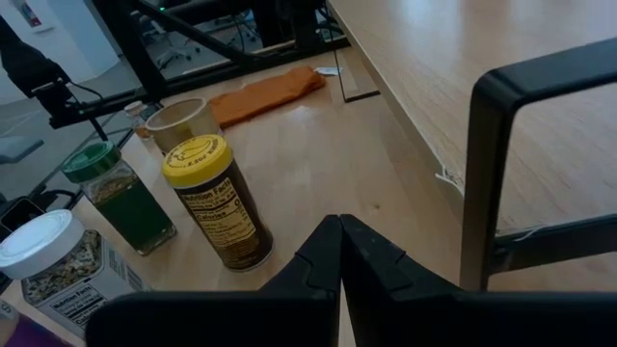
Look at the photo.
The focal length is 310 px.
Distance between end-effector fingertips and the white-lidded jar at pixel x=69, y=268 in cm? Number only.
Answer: 18
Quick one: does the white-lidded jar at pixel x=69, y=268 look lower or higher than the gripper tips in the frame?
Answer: Lower
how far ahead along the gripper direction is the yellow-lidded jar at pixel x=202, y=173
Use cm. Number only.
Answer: 10
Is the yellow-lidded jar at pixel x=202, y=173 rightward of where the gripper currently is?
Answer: No
